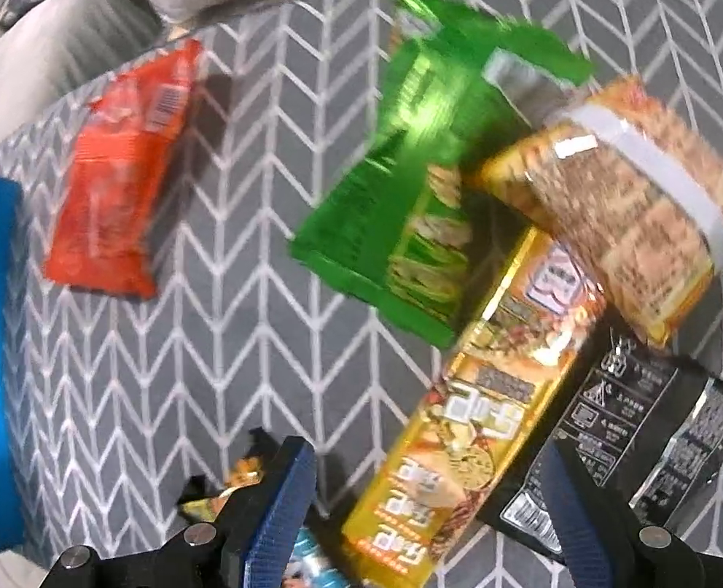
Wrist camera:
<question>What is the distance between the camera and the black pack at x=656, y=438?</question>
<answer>about 5in</answer>
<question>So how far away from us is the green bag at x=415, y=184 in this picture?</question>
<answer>about 6in</answer>
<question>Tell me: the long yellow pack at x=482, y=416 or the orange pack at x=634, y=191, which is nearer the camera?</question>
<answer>the orange pack</answer>
